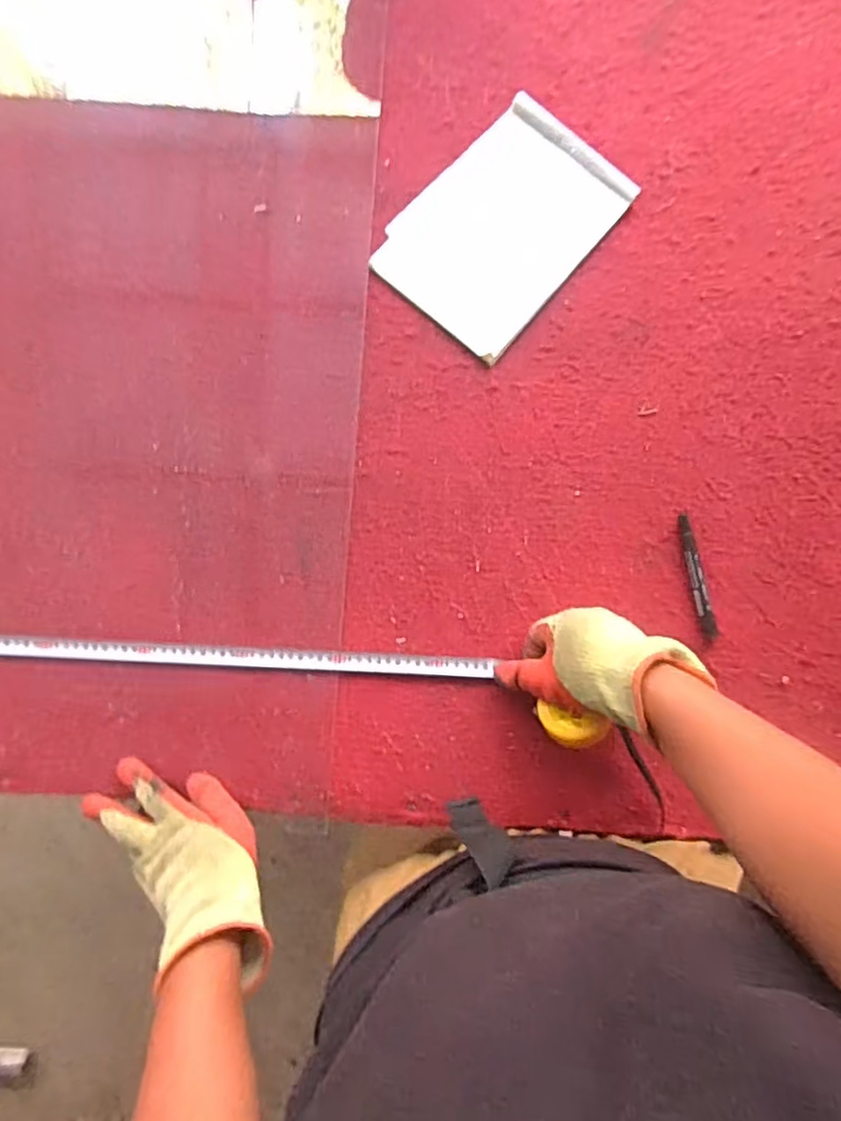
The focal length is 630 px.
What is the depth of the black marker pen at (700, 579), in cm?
66.1
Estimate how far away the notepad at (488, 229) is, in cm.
70.4
